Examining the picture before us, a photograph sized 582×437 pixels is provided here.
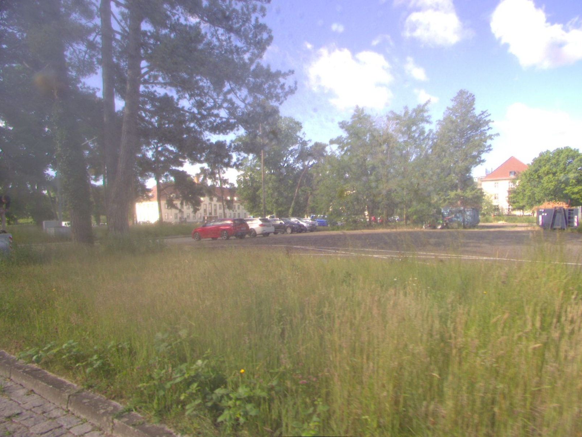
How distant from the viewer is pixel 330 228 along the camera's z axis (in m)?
31.4

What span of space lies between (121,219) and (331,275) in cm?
1126

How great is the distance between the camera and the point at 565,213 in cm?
2465

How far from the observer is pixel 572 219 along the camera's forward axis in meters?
24.6

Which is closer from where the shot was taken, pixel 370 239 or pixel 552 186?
pixel 370 239

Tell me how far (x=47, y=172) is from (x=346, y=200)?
34.9 metres

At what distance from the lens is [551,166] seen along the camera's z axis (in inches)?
2452

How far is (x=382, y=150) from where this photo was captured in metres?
30.1

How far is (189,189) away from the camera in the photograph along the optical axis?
44.8 m

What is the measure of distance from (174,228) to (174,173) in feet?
30.8

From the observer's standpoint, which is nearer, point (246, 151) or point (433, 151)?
point (246, 151)

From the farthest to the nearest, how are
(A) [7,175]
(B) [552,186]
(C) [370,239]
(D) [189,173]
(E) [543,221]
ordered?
(B) [552,186]
(D) [189,173]
(A) [7,175]
(E) [543,221]
(C) [370,239]

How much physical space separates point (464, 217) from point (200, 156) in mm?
21175

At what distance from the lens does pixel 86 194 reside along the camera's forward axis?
47.5 ft

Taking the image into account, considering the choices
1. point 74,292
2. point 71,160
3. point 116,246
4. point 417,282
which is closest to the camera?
point 417,282

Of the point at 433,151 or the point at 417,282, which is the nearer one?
the point at 417,282

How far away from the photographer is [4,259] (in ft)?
28.6

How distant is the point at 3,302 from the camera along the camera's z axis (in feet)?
18.2

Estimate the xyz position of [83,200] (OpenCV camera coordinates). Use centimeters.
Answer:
(-796, -64, 1429)

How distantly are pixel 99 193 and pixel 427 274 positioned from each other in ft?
283

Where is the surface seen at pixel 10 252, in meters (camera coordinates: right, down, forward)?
(-7.77, 0.91, 10.44)

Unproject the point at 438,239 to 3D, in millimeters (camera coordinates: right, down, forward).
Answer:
(7355, 1006, 17317)

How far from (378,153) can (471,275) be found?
30.3 meters
